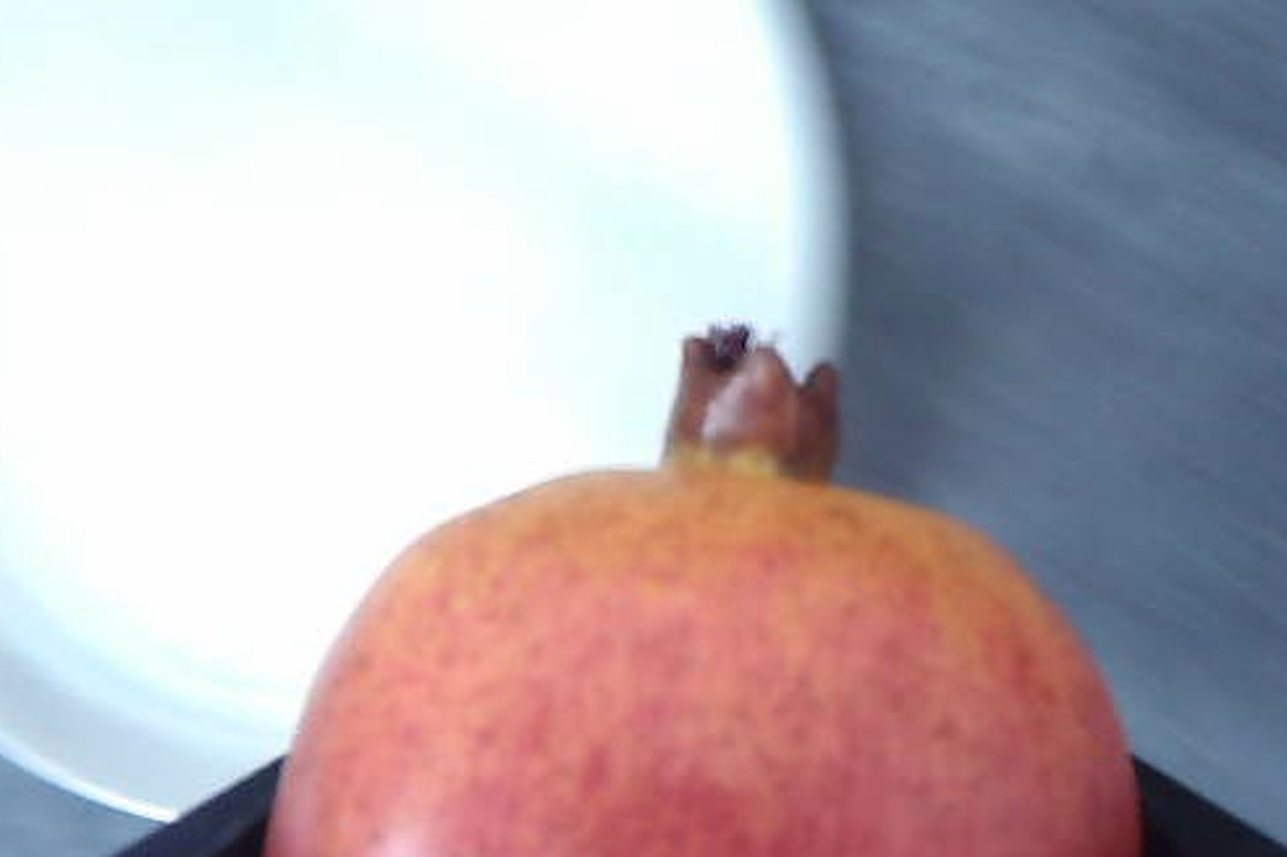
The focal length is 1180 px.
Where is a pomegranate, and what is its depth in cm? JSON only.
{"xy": [711, 805], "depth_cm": 7.9}
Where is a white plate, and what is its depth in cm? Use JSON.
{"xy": [297, 216], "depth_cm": 22.2}
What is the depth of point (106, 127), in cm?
22.9
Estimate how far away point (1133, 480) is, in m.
0.20
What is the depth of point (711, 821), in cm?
7.9
